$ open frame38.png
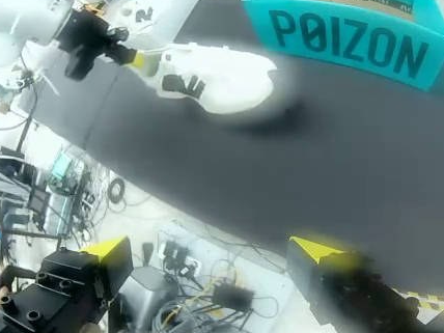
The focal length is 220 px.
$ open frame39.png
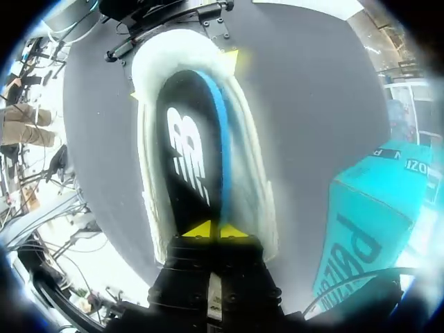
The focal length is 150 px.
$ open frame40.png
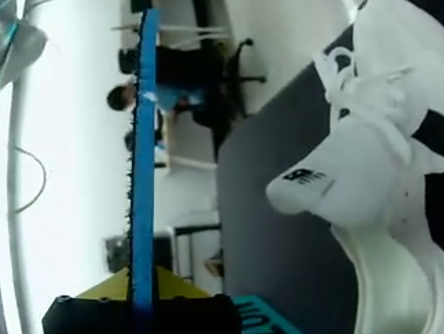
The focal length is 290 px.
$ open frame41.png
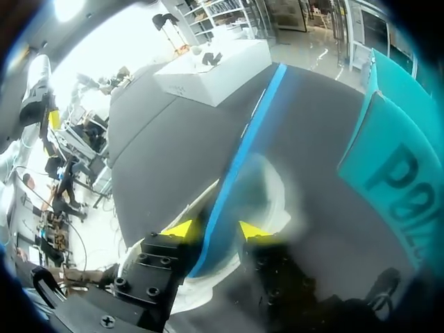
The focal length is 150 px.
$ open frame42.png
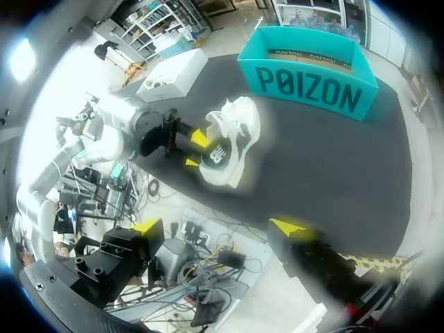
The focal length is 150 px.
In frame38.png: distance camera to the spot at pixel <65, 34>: 228 millimetres.
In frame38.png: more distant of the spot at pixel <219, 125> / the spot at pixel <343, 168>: The spot at pixel <219, 125>.
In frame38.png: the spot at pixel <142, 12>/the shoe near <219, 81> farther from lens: The spot at pixel <142, 12>.
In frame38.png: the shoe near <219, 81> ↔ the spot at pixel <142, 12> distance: 626 millimetres.
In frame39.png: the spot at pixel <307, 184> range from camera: 176 millimetres.
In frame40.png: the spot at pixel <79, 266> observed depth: 2777 millimetres.
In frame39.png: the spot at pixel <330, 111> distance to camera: 153 millimetres.
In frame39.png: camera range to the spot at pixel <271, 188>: 177 millimetres.
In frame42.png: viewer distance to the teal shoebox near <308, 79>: 275 millimetres.
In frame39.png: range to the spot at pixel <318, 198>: 182 millimetres.
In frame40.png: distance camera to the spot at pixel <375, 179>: 145 millimetres.
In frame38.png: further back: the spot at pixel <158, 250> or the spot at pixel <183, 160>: The spot at pixel <158, 250>.
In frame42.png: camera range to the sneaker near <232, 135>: 338 millimetres.
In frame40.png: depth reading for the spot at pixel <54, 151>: 2840 millimetres.
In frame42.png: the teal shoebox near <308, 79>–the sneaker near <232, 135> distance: 263 millimetres.
